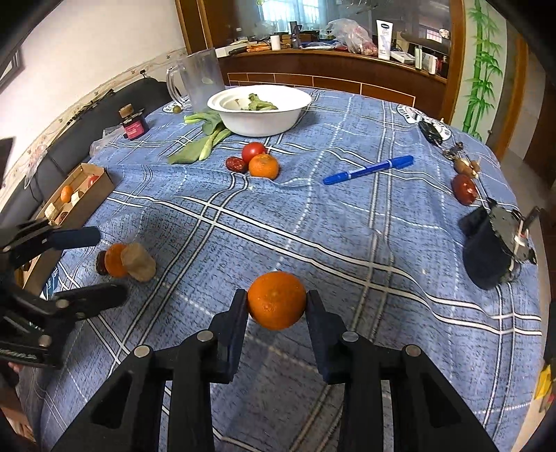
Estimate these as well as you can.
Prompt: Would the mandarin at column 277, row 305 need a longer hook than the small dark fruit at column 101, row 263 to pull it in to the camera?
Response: no

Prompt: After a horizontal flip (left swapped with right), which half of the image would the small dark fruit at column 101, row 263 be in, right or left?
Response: right

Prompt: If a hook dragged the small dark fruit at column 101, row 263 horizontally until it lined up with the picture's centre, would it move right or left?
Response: right

